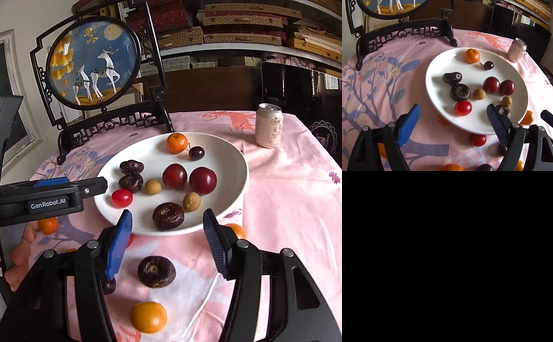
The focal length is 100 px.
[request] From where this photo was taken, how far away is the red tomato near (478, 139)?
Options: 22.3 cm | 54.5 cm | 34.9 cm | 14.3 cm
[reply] 14.3 cm
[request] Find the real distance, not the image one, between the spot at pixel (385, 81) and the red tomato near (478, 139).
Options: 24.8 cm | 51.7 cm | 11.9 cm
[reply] 24.8 cm
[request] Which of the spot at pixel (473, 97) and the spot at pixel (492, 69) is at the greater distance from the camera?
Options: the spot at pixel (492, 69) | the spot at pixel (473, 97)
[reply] the spot at pixel (492, 69)
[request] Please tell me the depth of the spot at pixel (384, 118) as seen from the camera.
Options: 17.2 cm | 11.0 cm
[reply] 17.2 cm
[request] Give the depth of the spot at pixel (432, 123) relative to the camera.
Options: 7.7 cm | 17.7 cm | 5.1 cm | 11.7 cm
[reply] 17.7 cm
